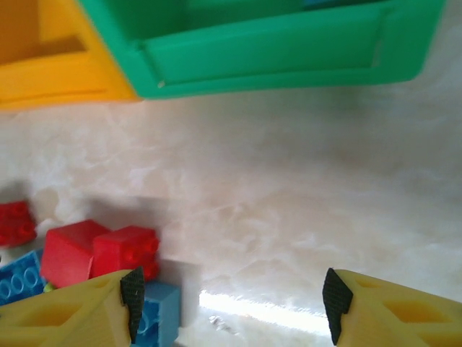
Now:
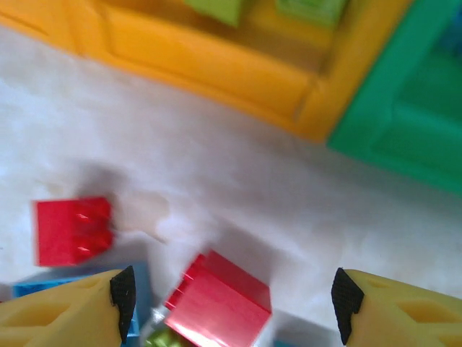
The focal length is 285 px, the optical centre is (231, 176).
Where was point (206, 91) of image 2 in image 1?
[17, 105]
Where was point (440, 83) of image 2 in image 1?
[194, 22]
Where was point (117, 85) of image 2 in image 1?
[10, 120]
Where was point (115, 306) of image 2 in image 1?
on the gripper
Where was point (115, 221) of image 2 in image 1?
[33, 216]
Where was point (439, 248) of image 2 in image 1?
[240, 167]
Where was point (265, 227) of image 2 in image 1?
[114, 191]
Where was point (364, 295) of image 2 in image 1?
on the gripper
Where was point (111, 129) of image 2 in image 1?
[15, 152]
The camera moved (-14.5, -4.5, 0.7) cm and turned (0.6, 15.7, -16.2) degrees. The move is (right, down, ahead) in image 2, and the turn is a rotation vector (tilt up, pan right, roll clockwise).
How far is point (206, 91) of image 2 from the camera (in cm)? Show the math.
In image 1: (17, 105)
Lens distortion: small
Corrected for the turn = (17, 105) rotated by (-0.6, -15.7, 16.2) degrees = (-97, 1)
Parallax in x = -97 - 206 = -303 px
Pixels from centre = -97 - 231 = -328 px
Depth = (focal length · move right - pixels from centre · move ahead) / parallax = (285 · (-14.5) - (-328) · 0.7) / (-303) = (-4132.5 - (-229.6)) / (-303) = -3902.9 / (-303) = 12.9 cm
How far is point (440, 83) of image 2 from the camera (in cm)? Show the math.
In image 1: (194, 22)
Lens distortion: small
Corrected for the turn = (194, 22) rotated by (-0.6, -15.7, 16.2) degrees = (159, 2)
Parallax in x = 159 - 440 = -281 px
Pixels from centre = 159 - 231 = -72 px
Depth = (focal length · move right - pixels from centre · move ahead) / parallax = (285 · (-14.5) - (-72) · 0.7) / (-281) = (-4132.5 - (-50.4)) / (-281) = -4082.1 / (-281) = 14.5 cm
